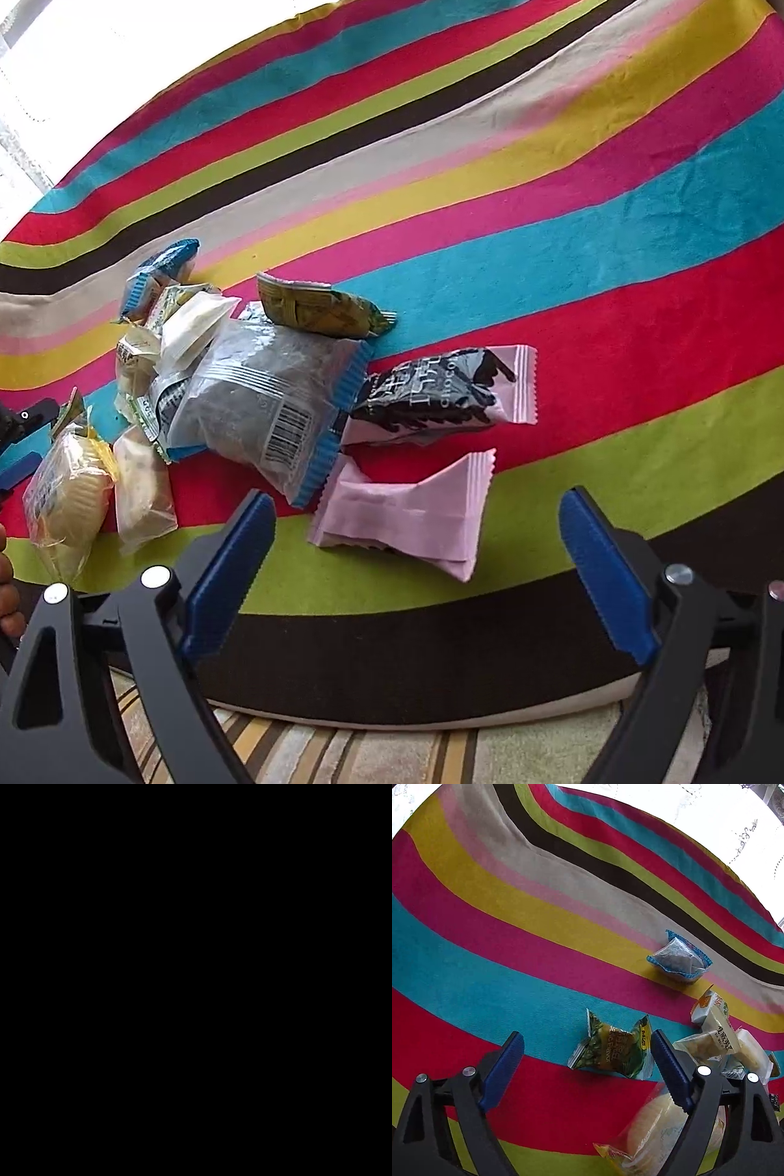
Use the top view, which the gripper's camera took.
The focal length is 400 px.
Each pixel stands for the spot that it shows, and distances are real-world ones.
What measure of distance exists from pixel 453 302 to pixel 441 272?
24 millimetres

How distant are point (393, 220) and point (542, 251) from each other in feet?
0.344

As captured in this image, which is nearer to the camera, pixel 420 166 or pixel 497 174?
pixel 497 174

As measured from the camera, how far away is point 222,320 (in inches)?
7.27

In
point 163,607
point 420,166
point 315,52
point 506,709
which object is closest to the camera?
point 163,607

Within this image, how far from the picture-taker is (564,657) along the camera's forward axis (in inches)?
4.03

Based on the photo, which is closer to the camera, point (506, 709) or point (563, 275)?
point (506, 709)

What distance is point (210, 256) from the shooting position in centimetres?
31.9

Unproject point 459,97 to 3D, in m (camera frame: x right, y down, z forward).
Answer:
(0.056, -0.265, 0.286)

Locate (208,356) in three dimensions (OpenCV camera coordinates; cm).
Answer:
(-8.6, -1.6, 17.3)

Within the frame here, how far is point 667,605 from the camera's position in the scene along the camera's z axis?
0.191 feet

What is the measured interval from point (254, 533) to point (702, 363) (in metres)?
0.179

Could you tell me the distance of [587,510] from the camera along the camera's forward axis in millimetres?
94

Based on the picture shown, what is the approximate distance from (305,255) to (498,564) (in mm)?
227

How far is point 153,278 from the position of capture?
0.907 feet

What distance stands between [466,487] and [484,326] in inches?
3.75

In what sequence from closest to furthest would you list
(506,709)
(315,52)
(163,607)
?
1. (163,607)
2. (506,709)
3. (315,52)

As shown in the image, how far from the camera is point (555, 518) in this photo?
0.423ft

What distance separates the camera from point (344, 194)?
11.47 inches

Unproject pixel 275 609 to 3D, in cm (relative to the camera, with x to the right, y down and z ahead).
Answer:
(-5.0, 9.1, 14.6)

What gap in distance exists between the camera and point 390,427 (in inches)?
6.10

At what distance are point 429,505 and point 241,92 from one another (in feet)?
1.719

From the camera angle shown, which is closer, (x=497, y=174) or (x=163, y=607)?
(x=163, y=607)
